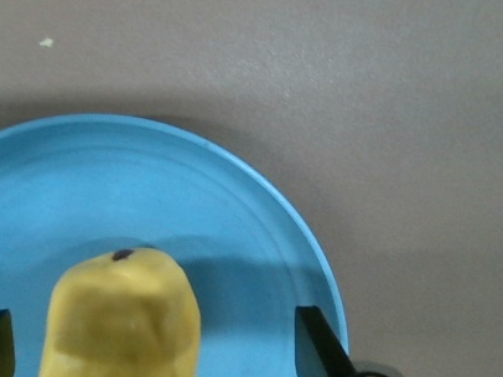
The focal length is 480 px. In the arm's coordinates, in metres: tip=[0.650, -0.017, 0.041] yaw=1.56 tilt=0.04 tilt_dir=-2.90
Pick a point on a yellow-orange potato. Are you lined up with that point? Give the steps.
Yellow-orange potato: pixel (119, 347)
Where the gripper would land: (154, 319)
Error right in the picture ≈ -0.012 m
Error up in the picture ≈ -0.008 m
Picture right, in the arm's axes = (cos(yaw), sin(yaw)) = (cos(1.56), sin(1.56)) = (0.011, 1.000)
Picture up, in the arm's axes = (-sin(yaw), cos(yaw)) = (-1.000, 0.011)
Move = error right · picture right + error up · picture up = -0.012 · (0.011, 1.000) + (-0.008) · (-1.000, 0.011) = (0.008, -0.012) m
New position = tip + move = (0.650, -0.017) + (0.008, -0.012) = (0.658, -0.029) m
Distance to move = √(0.008² + (-0.012)²) = 0.014 m
Lined up (within 0.02 m)? 0.014 < 0.02, so yes
